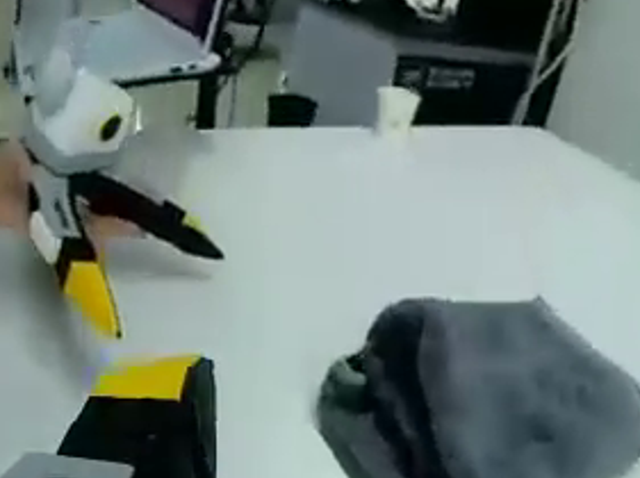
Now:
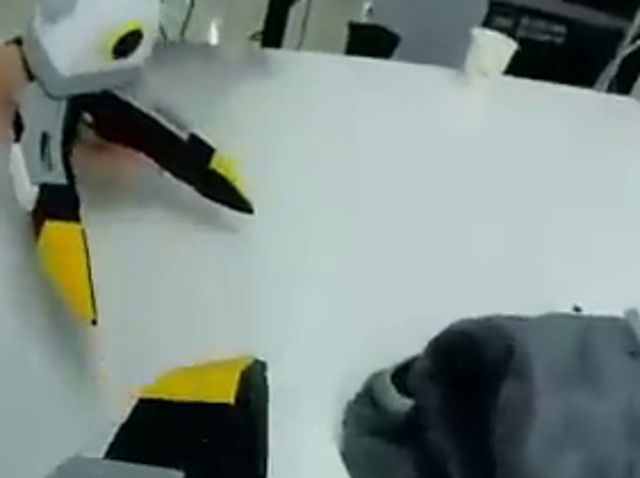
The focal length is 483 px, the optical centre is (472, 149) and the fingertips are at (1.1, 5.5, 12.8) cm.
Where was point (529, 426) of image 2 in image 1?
[446, 368]
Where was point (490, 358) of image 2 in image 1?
[410, 323]
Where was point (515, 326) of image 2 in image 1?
[432, 304]
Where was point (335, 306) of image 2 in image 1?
[297, 323]
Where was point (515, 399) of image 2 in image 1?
[432, 350]
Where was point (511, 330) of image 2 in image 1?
[426, 305]
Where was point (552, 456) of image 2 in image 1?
[470, 391]
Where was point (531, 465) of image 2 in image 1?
[452, 397]
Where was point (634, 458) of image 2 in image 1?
[545, 396]
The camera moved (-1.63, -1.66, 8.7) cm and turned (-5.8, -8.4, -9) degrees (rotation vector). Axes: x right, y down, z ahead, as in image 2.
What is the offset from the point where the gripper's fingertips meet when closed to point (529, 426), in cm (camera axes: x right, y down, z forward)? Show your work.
In image 1: (446, 368)
Lens distortion: too large to triangulate
Depth by eye: about 17.0 cm
Right of the camera: about 2.3 cm
Down from the camera: about 11.1 cm
Offset = (right, down, depth) - fingertips = (2.3, 11.1, 17.0) - (1.1, 5.5, 12.8) = (1.2, 5.6, 4.2) cm
Would closing now pinch that exact spot? no
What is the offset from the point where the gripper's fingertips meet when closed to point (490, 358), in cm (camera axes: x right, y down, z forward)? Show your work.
In image 1: (410, 323)
Lens distortion: large, but it has little effect on this depth
With the camera's turn undone = (410, 323) rotated by (5.8, 8.4, 9) degrees = (460, 262)
Parallax in y = 262 - 358 = -96 px
Pixels from centre = 262 - 149 = 113 px
Depth = (focal length * move down - pixels from centre * move ahead) / parallax = (483 * (-1.66) - 113 * 8.7) / (-96) = (-801.78 - 983.1) / (-96) = -1784.88 / (-96) = 18.6 cm
Right of the camera: about 0.8 cm
Down from the camera: about 8.6 cm
Offset = (right, down, depth) - fingertips = (0.8, 8.6, 18.6) - (1.1, 5.5, 12.8) = (-0.3, 3.1, 5.8) cm
Would closing now pinch that exact spot? no
